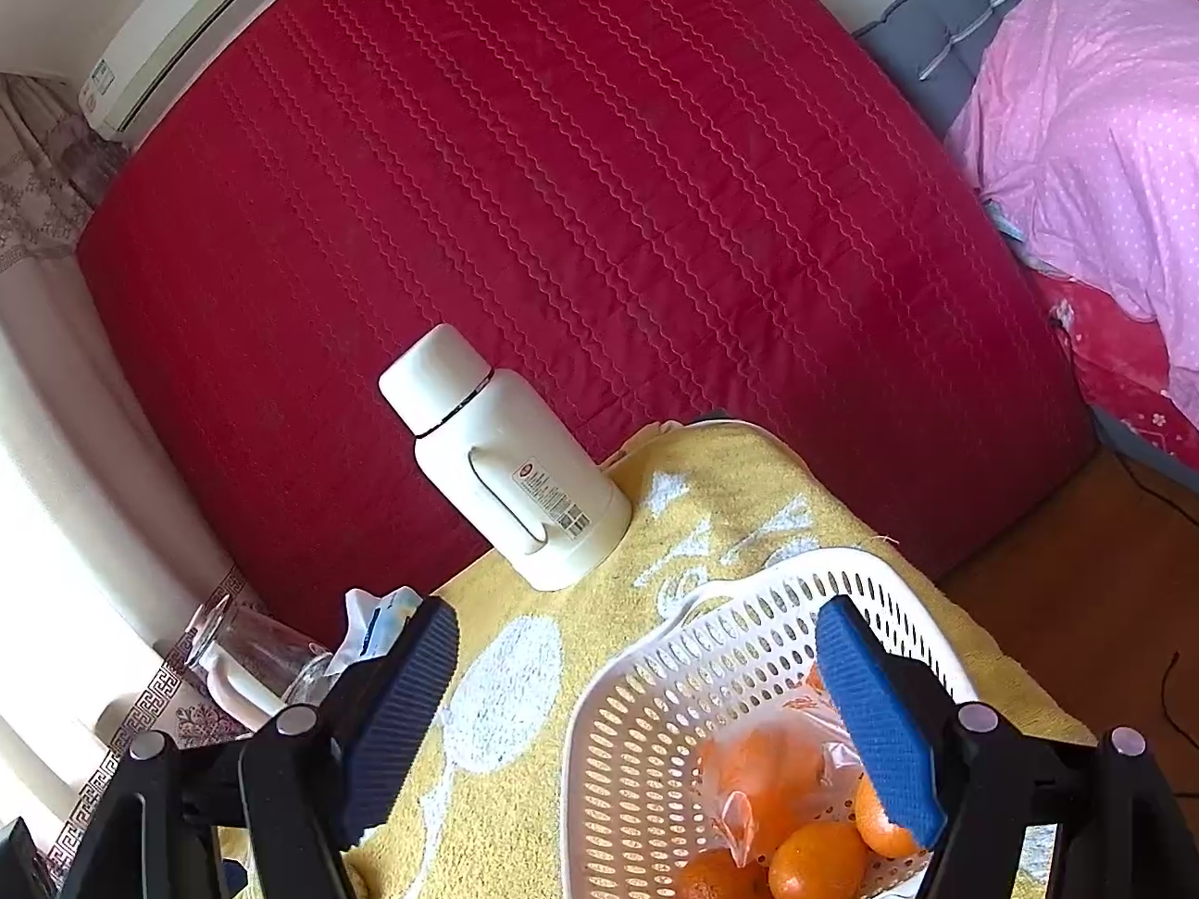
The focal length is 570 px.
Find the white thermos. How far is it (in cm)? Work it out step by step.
Position in the image: (509, 462)
Edge pixels: (452, 504), (552, 411)
Span in pixels = √((552 - 452)² + (504 - 411)²) = 137 px
Real span ≈ 11.8 cm
Depth = focal length · real span / span in pixels = 570 · 11.8 / 137 = 49.1 cm
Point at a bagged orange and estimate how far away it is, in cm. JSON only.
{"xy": [764, 763], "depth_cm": 19.5}
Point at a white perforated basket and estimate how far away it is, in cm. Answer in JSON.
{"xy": [639, 758], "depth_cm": 25.4}
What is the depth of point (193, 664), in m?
0.465
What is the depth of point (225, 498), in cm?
105.9
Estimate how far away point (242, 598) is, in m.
1.044
